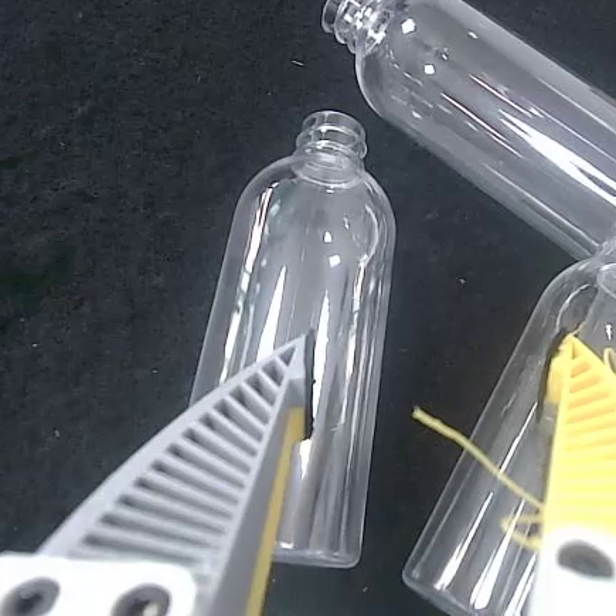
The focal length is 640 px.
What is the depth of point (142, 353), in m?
0.177
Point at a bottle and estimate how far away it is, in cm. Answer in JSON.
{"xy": [309, 248], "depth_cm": 16.8}
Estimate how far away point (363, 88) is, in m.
0.202
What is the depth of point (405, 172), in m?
0.209
